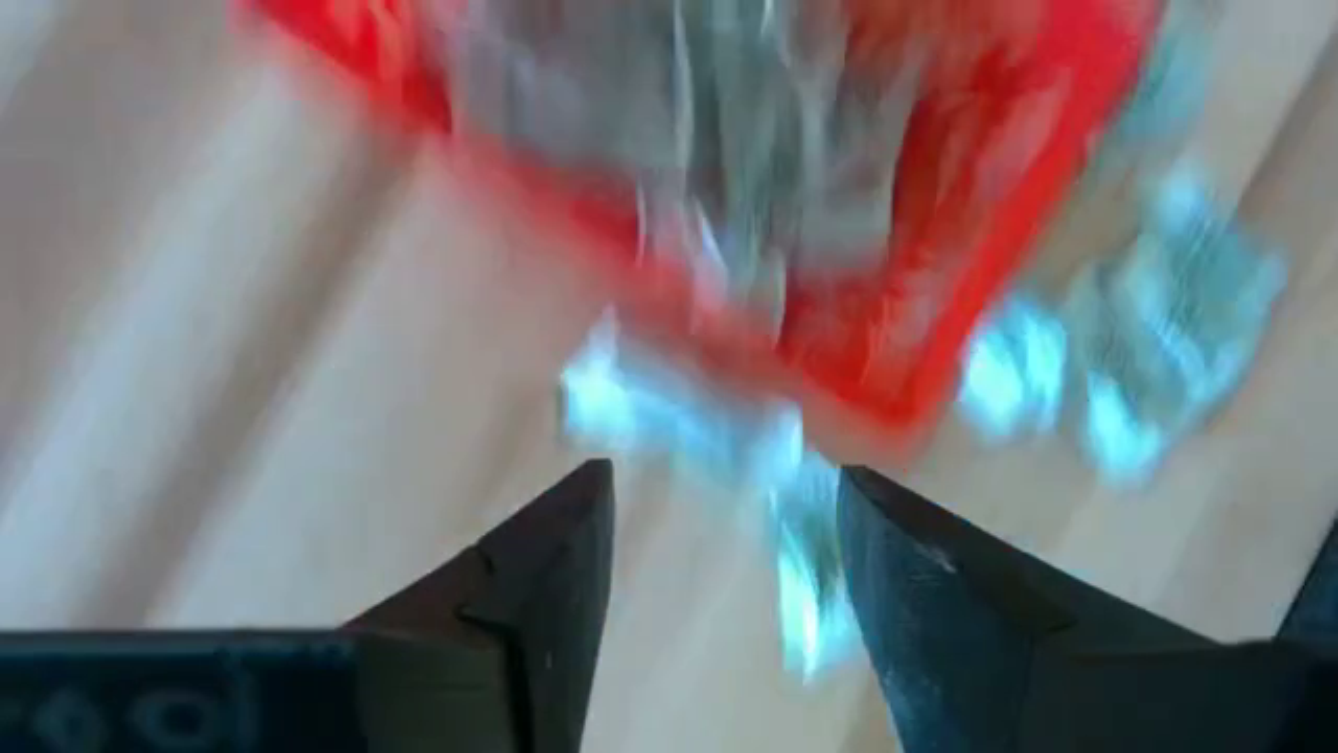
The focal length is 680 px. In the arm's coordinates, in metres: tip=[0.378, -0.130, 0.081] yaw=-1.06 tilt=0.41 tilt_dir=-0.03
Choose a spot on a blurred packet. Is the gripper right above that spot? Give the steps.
Blurred packet: pixel (680, 408)
Going straight down, the gripper lands at: (651, 452)
Error right in the image ≈ 0.008 m
Error up in the image ≈ 0.012 m
Image right, in the arm's axes = (cos(yaw), sin(yaw)) = (cos(-1.06), sin(-1.06)) = (0.489, -0.872)
Image up, in the arm's axes = (-sin(yaw), cos(yaw)) = (0.872, 0.489)
Move = error right * image right + error up * image up = 0.008 * (0.489, -0.872) + 0.012 * (0.872, 0.489) = (0.014, -0.001) m
Goal = tip + move = (0.378, -0.130) + (0.014, -0.001) = (0.392, -0.131) m
Distance to move = sqrt(0.014^2 + (-0.001)^2) = 0.014 m
Lined up (within 0.02 m)? 0.014 < 0.02, so yes
